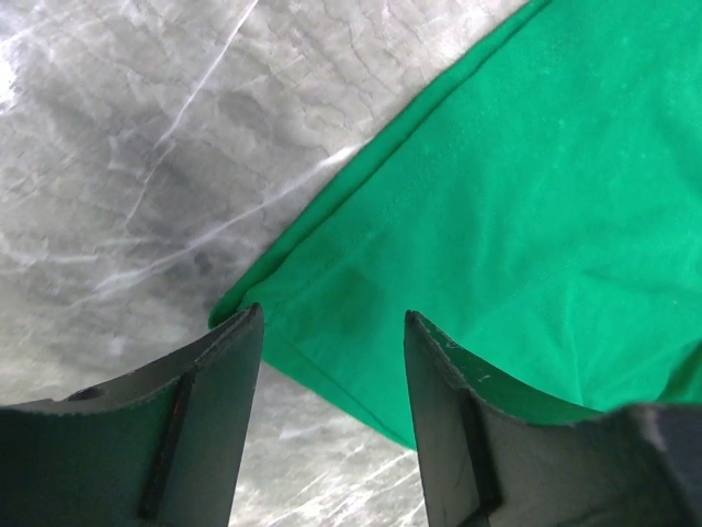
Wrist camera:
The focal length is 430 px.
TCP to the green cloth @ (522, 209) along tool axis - 0.063 m
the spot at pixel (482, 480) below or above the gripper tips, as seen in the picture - below
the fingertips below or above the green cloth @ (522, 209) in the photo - below
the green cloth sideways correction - 0.083 m right
